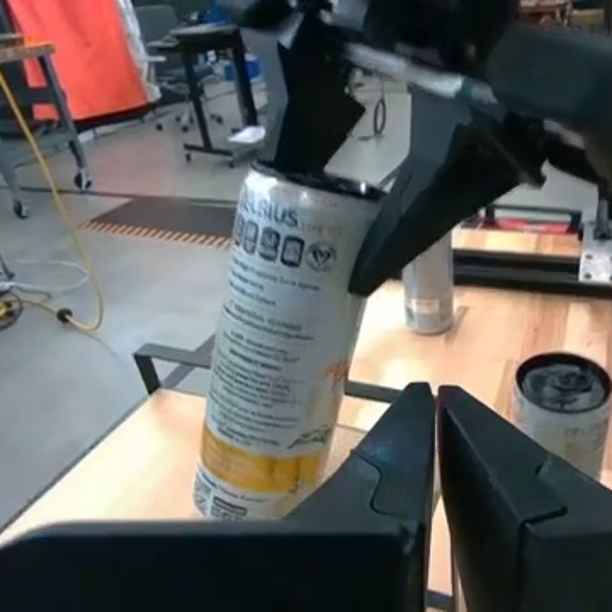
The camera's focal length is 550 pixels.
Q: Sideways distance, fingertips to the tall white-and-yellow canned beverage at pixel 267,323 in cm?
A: left 5.3 cm
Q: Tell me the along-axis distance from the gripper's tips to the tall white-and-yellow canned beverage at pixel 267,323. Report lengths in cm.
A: 9.1 cm
